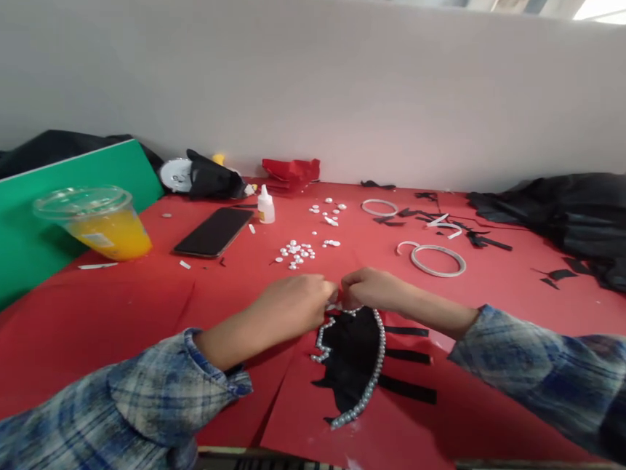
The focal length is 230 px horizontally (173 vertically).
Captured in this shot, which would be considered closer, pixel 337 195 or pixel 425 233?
pixel 425 233

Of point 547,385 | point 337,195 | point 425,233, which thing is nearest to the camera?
point 547,385

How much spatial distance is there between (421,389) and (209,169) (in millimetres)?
578

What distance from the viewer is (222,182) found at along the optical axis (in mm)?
507

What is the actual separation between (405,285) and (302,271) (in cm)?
16.7

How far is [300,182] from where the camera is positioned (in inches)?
24.26

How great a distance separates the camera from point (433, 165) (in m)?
0.645

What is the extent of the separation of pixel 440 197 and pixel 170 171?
652 mm

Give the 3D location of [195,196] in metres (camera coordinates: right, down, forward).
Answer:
(-0.257, -0.113, 0.519)

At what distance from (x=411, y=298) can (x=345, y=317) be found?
0.355 feet

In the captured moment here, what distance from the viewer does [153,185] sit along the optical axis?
0.481 metres

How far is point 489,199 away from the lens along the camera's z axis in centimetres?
57.8

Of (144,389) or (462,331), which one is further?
(462,331)

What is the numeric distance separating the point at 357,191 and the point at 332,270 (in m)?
0.348

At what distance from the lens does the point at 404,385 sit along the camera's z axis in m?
0.219

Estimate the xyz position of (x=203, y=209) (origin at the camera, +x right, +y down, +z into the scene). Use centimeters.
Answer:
(-22.2, -7.0, 48.2)

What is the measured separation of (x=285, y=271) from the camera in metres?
0.348

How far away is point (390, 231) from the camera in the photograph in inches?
17.74

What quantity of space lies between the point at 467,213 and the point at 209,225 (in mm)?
576

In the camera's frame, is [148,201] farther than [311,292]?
Yes

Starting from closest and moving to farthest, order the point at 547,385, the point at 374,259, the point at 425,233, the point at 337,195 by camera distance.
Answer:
the point at 547,385 < the point at 374,259 < the point at 425,233 < the point at 337,195

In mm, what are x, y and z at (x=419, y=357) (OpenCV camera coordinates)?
(116, 175, 243)

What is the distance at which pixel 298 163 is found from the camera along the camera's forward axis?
56.8 cm
